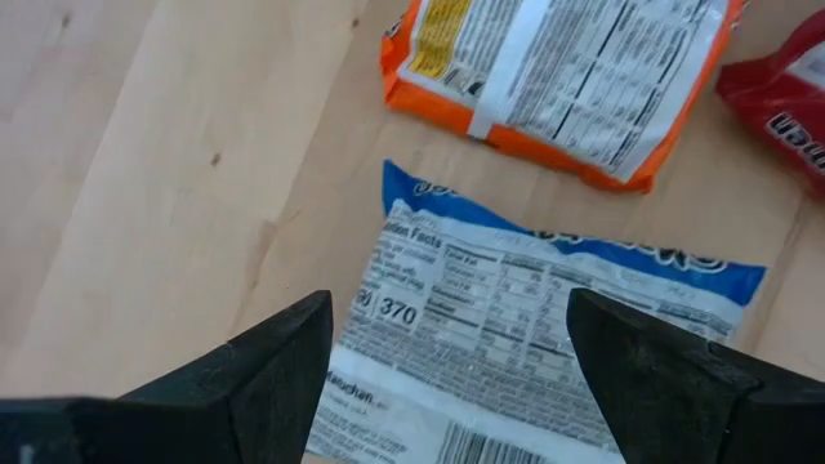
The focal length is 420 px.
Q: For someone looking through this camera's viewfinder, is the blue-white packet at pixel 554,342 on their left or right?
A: right
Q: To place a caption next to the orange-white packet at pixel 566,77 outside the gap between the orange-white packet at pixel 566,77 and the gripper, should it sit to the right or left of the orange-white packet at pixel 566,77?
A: right
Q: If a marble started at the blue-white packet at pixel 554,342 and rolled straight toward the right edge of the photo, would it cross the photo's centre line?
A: no
